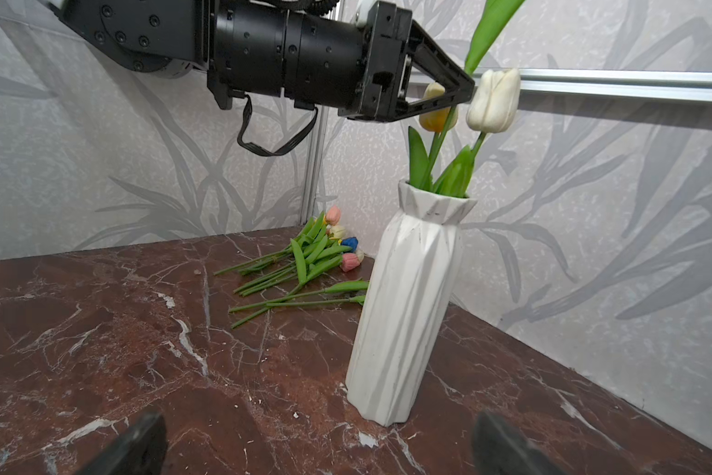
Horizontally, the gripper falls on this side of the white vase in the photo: left
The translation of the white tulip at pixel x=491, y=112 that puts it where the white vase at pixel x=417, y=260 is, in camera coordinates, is 40mm left, 107mm down and 49mm forward.
